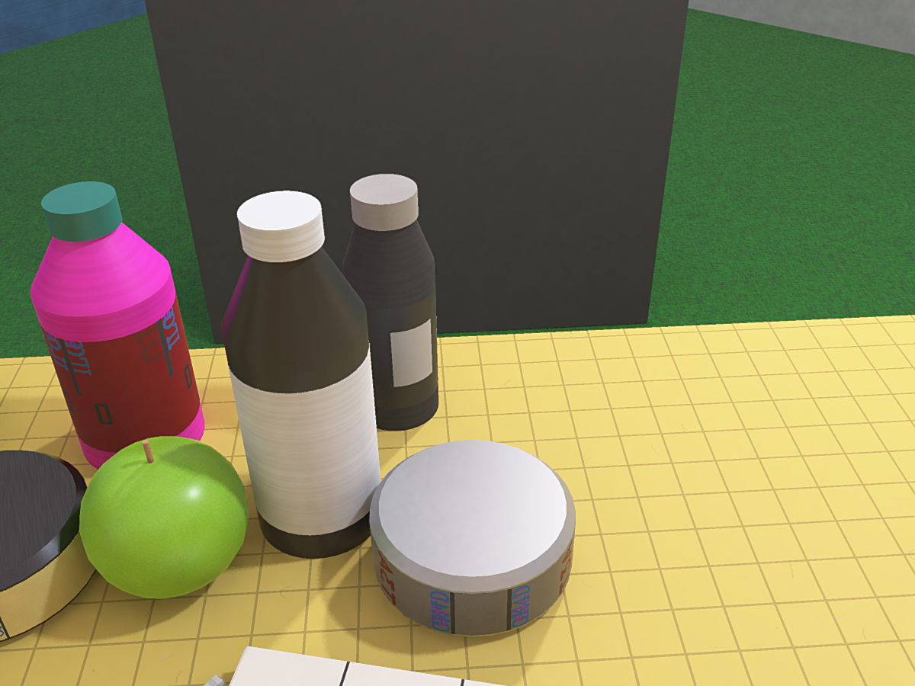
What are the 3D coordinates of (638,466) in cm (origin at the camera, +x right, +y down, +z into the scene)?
(8.7, 6.0, 45.1)

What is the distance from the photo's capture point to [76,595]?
387 mm

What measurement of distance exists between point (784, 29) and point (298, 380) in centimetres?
349.4

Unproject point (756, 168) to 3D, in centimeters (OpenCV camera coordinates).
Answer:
(79.1, -46.0, 248.0)

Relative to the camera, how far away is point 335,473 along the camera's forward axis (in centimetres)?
38.2

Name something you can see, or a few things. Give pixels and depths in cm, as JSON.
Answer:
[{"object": "can", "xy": [472, 537], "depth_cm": 37.0}]

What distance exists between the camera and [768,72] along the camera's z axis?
10.009 ft

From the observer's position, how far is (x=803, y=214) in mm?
2274

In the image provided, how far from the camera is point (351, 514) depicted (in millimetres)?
400

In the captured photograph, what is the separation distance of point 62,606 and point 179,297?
169.8 centimetres

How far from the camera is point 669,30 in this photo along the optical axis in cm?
155.4

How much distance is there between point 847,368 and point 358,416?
0.940 feet

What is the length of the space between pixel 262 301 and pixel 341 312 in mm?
30

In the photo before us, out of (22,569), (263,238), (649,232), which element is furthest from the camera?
(649,232)

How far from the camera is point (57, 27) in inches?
134.49

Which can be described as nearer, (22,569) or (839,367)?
(22,569)

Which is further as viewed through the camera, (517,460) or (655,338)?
(655,338)

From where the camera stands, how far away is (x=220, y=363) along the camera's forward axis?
522 mm
